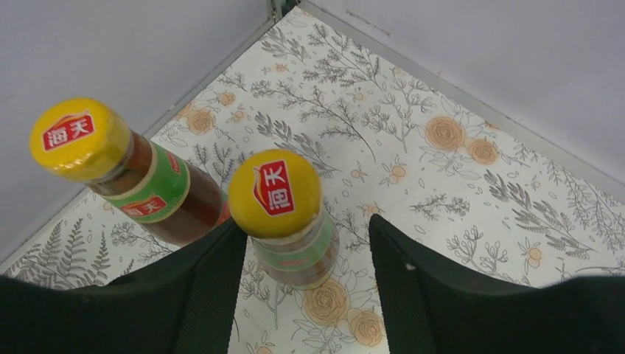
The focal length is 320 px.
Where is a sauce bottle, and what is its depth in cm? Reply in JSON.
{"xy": [88, 147], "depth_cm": 11.6}
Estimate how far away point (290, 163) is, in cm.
11.0
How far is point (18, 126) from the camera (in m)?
0.265
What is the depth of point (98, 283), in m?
0.283
